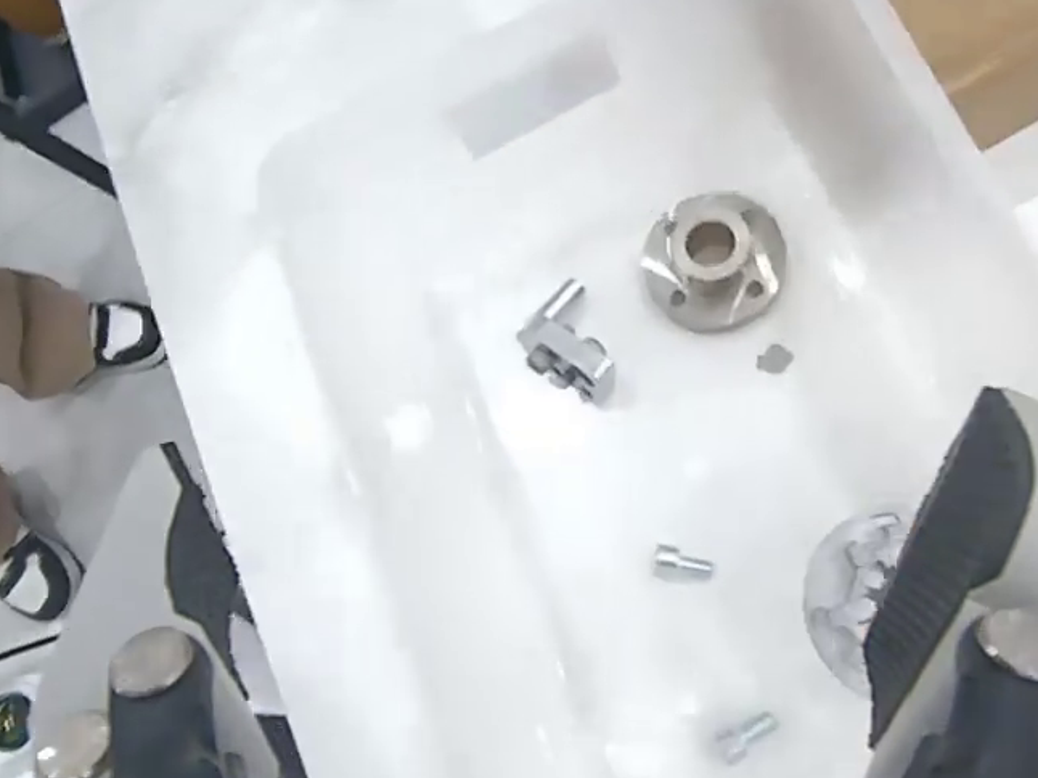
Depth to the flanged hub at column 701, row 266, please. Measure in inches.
Maybe 11.8 inches.

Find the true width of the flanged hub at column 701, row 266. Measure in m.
0.057 meters or so.

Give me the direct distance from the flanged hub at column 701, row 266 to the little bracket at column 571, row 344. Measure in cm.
Best guess: 6.0 centimeters.

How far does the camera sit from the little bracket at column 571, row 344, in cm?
31.1 centimeters, roughly.

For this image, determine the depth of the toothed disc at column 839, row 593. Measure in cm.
Somewhere near 28.4 centimeters.

